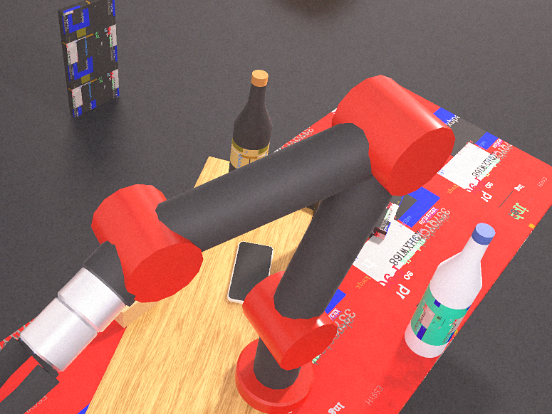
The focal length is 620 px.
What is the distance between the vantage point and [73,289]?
27.77 inches

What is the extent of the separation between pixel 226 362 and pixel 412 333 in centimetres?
33.5

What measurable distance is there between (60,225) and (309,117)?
1.246 m

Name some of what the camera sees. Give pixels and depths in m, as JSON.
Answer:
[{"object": "phone", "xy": [248, 269], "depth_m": 1.199}, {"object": "bottle", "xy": [449, 296], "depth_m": 1.006}]

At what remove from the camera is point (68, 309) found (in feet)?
2.291

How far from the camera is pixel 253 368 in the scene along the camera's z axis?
1.021m

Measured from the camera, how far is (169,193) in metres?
2.440

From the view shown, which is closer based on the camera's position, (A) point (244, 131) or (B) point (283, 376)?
(B) point (283, 376)

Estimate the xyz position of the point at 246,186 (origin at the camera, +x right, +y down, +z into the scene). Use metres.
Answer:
(-0.034, -0.023, 0.719)

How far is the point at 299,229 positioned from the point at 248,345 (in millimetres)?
328

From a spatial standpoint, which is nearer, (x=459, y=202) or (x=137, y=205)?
(x=137, y=205)

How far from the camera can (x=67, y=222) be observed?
2.265 meters

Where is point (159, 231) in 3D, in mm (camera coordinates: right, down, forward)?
(-134, 28, 717)

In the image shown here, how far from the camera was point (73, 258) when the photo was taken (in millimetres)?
2154

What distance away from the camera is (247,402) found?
1.009 m

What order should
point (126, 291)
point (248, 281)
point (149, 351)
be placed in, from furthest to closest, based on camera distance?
1. point (248, 281)
2. point (149, 351)
3. point (126, 291)

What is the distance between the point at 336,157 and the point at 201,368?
50.9cm

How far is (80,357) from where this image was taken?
3.389 ft
